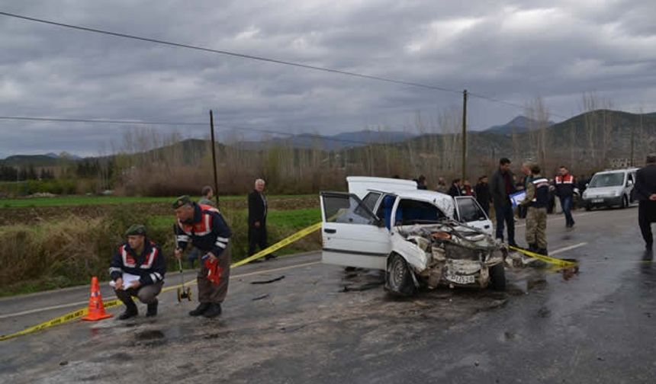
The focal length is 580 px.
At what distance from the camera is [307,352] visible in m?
5.82

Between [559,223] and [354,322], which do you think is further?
[559,223]

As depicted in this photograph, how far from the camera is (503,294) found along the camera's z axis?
8.16m

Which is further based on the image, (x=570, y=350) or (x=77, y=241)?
(x=77, y=241)

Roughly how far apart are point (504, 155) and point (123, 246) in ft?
222

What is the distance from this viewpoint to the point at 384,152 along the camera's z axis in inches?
2670

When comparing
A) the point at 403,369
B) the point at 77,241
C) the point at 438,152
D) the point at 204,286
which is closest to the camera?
the point at 403,369

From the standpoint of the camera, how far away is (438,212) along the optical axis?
1005cm

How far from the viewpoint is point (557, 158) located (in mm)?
64375

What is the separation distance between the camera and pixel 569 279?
911cm

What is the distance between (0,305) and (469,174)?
162 ft

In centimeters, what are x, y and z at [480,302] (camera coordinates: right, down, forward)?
(203, 147, 772)

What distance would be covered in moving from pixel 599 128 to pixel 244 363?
69085 mm

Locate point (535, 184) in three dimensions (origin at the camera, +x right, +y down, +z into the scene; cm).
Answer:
(414, -16, 1153)

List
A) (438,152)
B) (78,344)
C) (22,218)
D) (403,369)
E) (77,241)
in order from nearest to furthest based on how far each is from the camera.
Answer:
1. (403,369)
2. (78,344)
3. (77,241)
4. (22,218)
5. (438,152)

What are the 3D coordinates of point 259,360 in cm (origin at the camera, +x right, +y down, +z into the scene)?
(-66, 164, 561)

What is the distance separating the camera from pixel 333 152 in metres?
75.2

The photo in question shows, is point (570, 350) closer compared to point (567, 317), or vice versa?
point (570, 350)

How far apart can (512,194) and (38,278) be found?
1021 cm

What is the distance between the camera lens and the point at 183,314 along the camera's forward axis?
26.1 ft

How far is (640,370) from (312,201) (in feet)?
133

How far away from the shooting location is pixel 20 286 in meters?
11.7

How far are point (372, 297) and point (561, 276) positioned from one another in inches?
127
